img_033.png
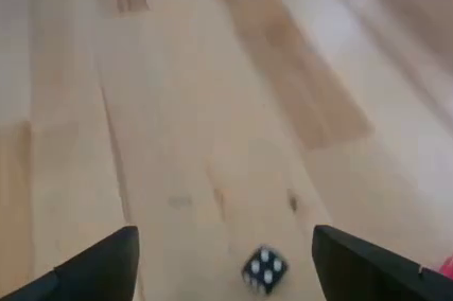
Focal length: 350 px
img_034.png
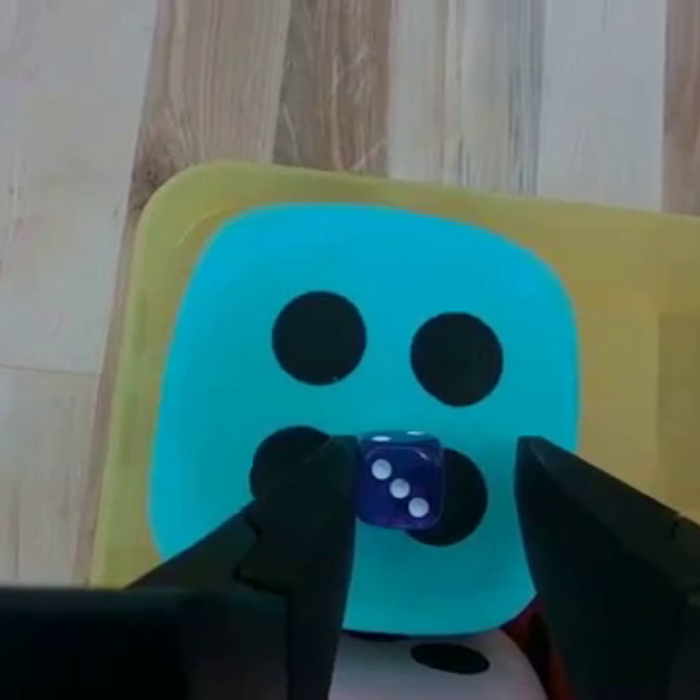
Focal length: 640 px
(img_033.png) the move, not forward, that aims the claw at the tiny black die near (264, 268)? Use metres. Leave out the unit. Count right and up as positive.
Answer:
(0.016, -0.026)
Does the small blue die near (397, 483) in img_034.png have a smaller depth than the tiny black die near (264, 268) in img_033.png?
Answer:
Yes.
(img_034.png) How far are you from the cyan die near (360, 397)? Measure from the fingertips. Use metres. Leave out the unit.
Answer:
0.018
